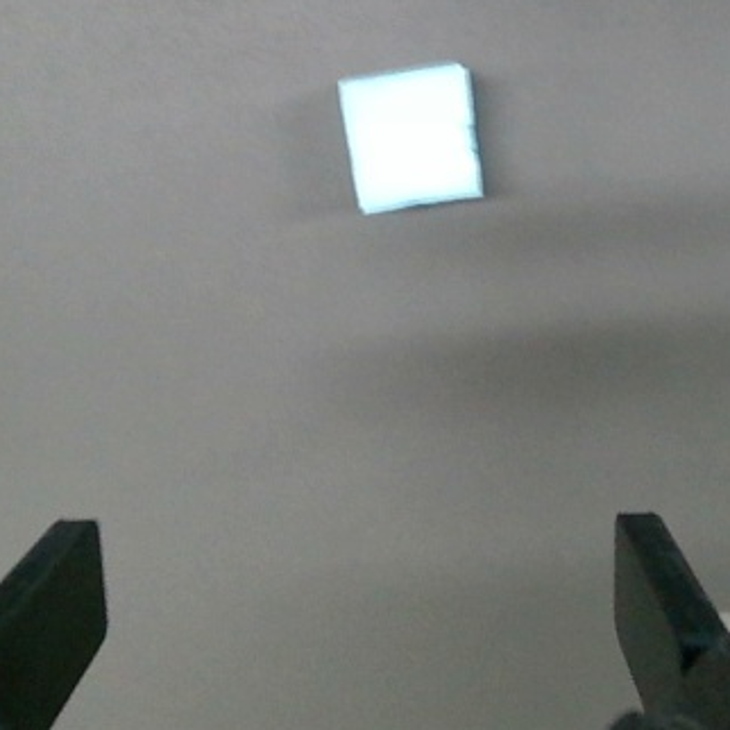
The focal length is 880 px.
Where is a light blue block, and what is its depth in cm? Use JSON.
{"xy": [406, 119], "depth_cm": 41.3}
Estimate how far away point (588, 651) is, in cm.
53.0
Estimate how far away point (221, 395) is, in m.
0.50
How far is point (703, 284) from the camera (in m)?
0.49
